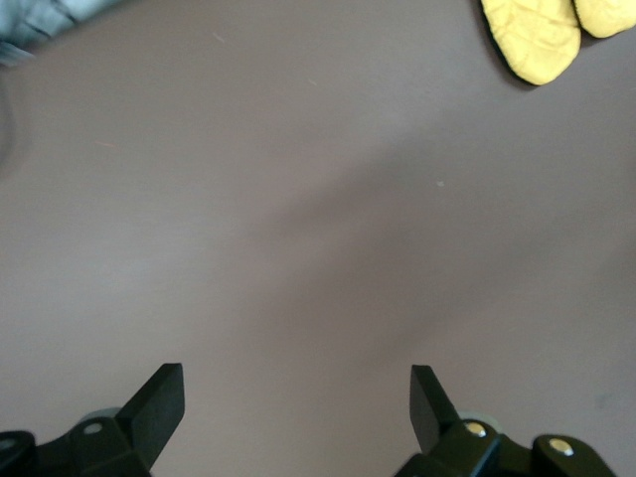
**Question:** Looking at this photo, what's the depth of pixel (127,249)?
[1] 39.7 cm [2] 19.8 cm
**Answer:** [1]

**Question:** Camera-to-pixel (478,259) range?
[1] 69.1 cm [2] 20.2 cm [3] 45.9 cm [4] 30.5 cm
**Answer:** [3]

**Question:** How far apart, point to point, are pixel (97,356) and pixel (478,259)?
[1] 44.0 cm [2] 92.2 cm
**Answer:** [1]

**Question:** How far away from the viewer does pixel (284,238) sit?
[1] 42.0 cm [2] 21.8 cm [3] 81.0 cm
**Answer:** [1]

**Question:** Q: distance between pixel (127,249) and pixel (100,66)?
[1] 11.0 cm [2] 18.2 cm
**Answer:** [2]

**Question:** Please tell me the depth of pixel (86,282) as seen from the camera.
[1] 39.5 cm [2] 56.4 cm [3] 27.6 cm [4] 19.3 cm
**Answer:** [1]

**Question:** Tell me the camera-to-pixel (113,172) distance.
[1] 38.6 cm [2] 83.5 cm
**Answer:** [1]

